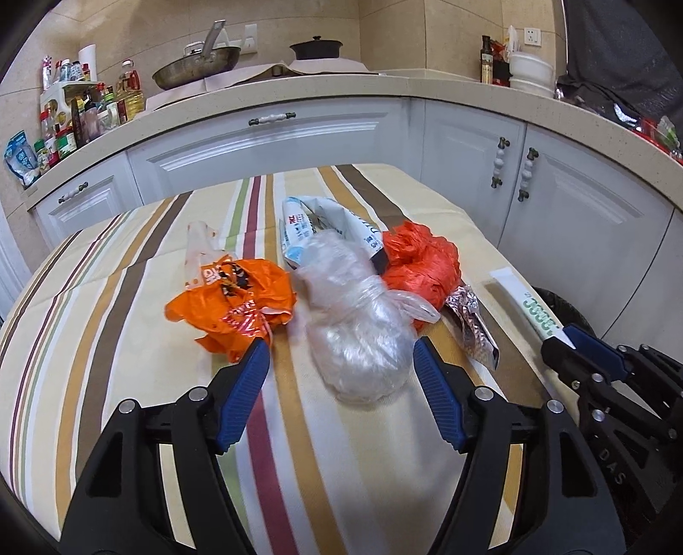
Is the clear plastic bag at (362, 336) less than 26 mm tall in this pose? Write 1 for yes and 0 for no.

0

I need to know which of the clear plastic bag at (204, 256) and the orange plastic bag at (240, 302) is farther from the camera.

clear plastic bag

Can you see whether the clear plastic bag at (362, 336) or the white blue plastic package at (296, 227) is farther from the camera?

white blue plastic package

